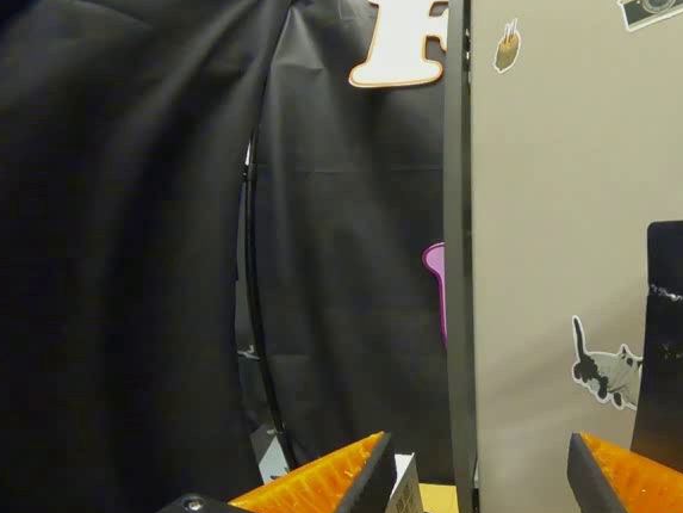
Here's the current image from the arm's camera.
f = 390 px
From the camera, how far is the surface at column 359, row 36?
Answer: Approx. 66.8 centimetres
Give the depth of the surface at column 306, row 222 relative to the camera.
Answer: Approx. 70.1 centimetres
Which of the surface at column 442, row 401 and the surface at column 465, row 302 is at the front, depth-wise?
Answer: The surface at column 465, row 302
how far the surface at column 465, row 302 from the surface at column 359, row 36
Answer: Approx. 68.2 centimetres
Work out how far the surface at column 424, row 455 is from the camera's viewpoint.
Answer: Approx. 64.6 centimetres
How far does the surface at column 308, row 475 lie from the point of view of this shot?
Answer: Approx. 10.7 centimetres
